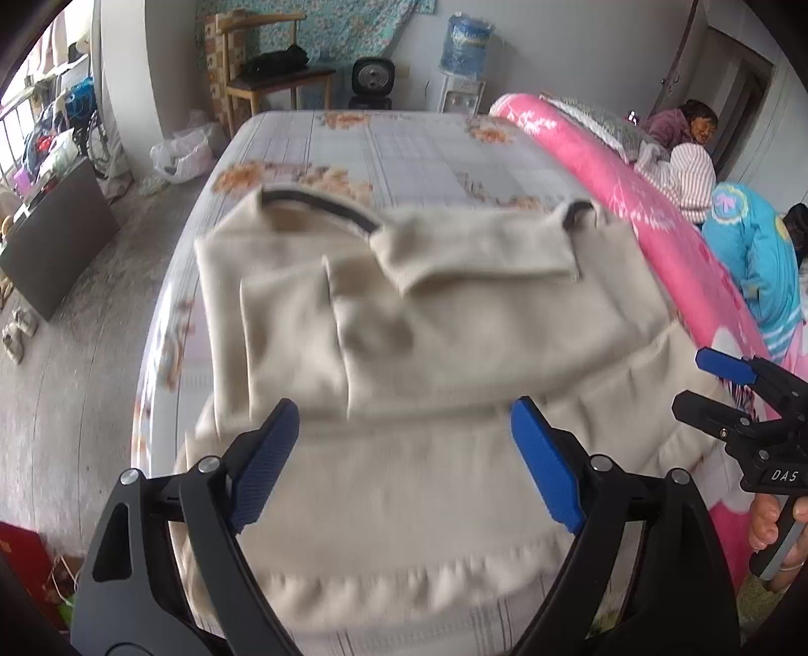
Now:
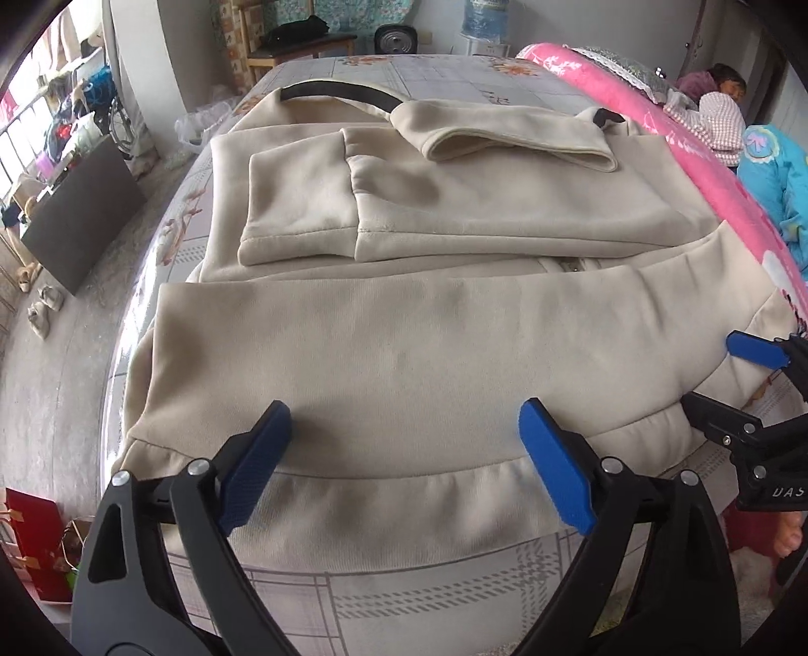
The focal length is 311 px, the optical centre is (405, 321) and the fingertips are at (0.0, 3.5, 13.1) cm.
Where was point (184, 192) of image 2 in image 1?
[174, 298]
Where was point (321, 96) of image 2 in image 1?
[301, 205]
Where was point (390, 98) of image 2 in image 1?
[369, 221]
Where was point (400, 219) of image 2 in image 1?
[382, 386]
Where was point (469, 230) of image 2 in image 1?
[439, 392]
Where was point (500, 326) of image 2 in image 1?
[458, 469]
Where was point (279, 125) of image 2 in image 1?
[262, 235]
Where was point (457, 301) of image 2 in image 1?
[427, 451]
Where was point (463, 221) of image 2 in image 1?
[434, 379]
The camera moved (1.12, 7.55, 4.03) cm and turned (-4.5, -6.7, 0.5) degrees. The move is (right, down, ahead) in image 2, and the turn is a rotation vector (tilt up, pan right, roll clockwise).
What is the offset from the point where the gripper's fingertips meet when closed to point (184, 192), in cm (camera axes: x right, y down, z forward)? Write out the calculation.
In image 1: (174, 298)
Lens distortion: too large to triangulate
Depth: about 20.7 cm
Right of the camera: about -19.7 cm
Down from the camera: about -11.5 cm
From the fingertips = (right, down, depth) - fingertips = (-19.7, -11.5, 20.7) - (0.0, 3.5, 13.1) = (-19.7, -15.0, 7.6) cm
Between the fingers? no
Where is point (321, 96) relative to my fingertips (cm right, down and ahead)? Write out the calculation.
In image 1: (301, 205)
Lens distortion: too large to triangulate
Depth: about 21.4 cm
Right of the camera: about -7.4 cm
Down from the camera: about -19.9 cm
From the fingertips = (right, down, depth) - fingertips = (-7.4, -19.9, 21.4) - (0.0, 3.5, 13.1) = (-7.4, -23.4, 8.3) cm
Between the fingers? no
